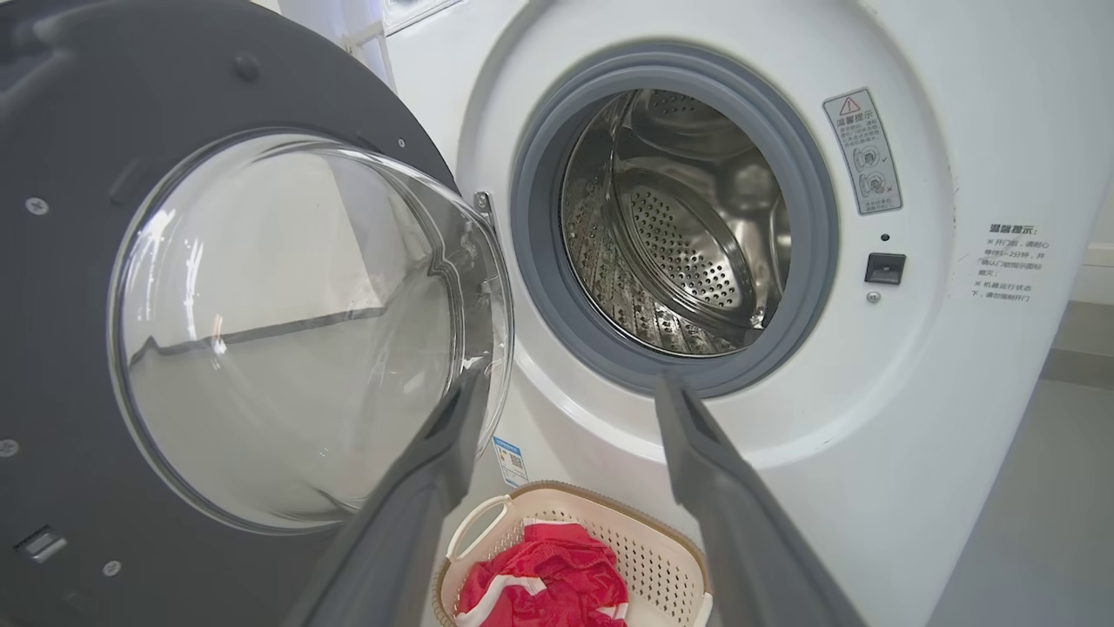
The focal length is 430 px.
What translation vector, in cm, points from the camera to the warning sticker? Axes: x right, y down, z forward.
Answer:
(19.2, -12.5, 26.9)
